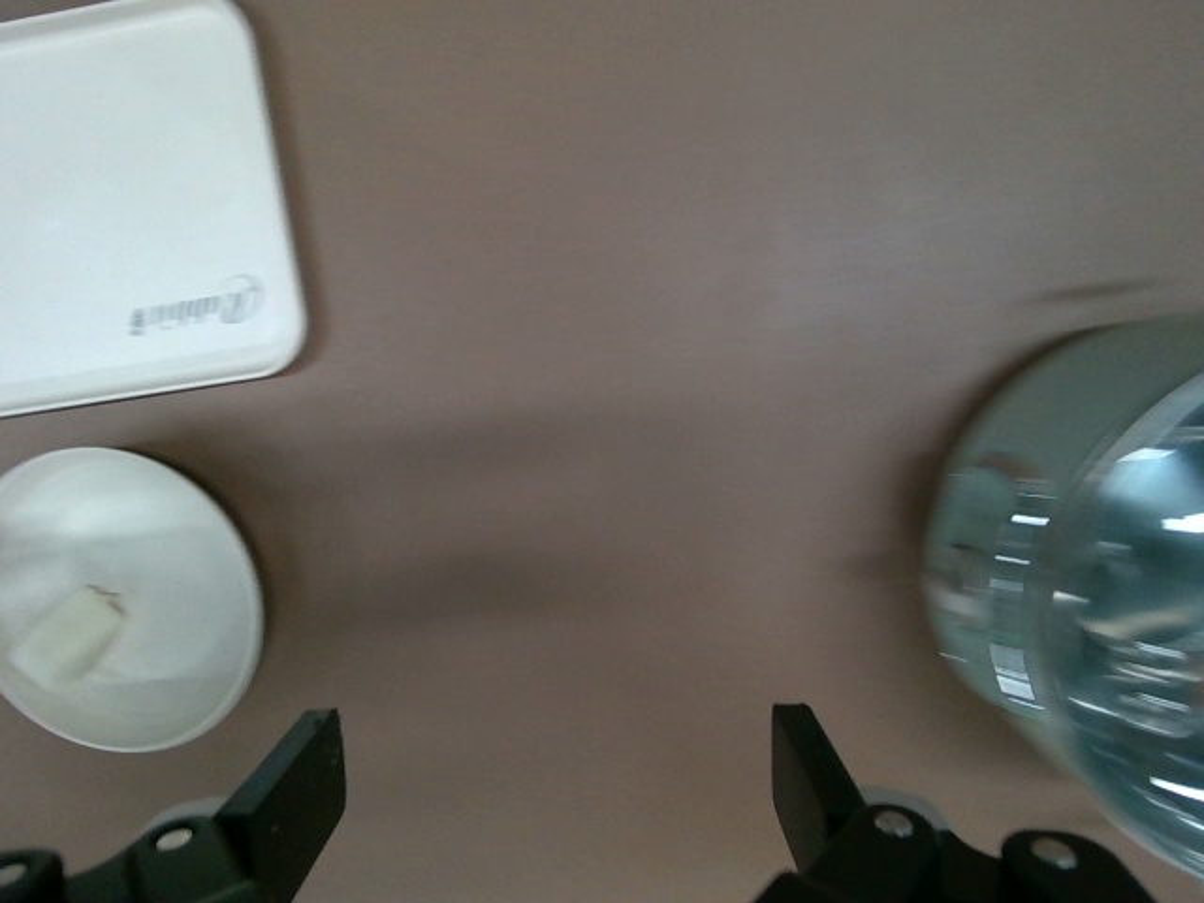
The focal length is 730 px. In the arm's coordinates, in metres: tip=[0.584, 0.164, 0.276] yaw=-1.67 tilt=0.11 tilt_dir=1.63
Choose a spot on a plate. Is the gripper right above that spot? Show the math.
Plate: pixel (125, 602)
Spot straight below the gripper: (631, 494)
Offset right in the picture ≈ -0.333 m
Offset up in the picture ≈ -0.074 m
Picture right, in the arm's axes = (cos(yaw), sin(yaw)) = (cos(-1.67), sin(-1.67)) = (-0.099, -0.995)
Picture up, in the arm's axes = (-sin(yaw), cos(yaw)) = (0.995, -0.099)
Move = offset right × picture right + offset up × picture up = -0.333 × (-0.099, -0.995) + (-0.074) × (0.995, -0.099) = (-0.041, 0.339) m
New position = tip + move = (0.584, 0.164) + (-0.041, 0.339) = (0.543, 0.503) m
Length of the move = √((-0.041)² + 0.339²) = 0.341 m
Lined up (within 0.02 m)? 0.341 ≥ 0.02, so no
